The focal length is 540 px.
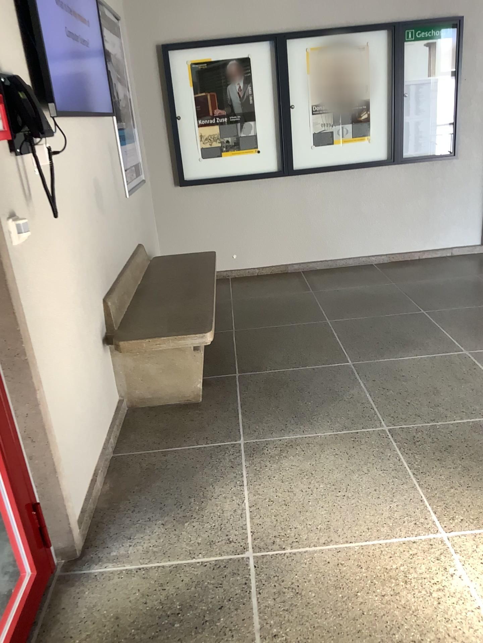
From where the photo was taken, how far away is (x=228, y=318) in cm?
396

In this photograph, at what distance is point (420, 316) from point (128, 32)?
125 inches

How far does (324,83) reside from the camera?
4508 millimetres

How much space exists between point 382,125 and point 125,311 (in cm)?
295

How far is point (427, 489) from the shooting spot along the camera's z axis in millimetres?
2096

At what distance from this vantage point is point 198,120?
457 cm

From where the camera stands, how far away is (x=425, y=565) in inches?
69.1

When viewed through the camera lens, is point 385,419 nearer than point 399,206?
Yes

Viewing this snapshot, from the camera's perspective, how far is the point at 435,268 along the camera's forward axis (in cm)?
470

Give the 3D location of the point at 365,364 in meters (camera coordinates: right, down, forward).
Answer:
(0.72, 0.26, 3.14)

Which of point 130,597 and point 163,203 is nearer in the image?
point 130,597

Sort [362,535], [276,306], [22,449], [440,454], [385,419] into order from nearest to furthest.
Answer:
[22,449], [362,535], [440,454], [385,419], [276,306]

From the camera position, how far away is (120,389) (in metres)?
2.88

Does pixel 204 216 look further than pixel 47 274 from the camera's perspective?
Yes

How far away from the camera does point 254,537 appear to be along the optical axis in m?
1.93

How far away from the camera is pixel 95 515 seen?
2.12 metres

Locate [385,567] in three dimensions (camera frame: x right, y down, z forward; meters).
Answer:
(0.47, 0.81, 1.76)

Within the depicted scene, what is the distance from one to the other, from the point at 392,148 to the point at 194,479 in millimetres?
3573

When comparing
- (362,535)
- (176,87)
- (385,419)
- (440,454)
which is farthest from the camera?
(176,87)

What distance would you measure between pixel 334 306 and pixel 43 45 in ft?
8.70

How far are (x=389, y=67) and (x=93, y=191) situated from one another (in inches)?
117

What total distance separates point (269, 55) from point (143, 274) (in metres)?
2.21

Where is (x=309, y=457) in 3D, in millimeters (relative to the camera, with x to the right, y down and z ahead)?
(295, 607, 2367)
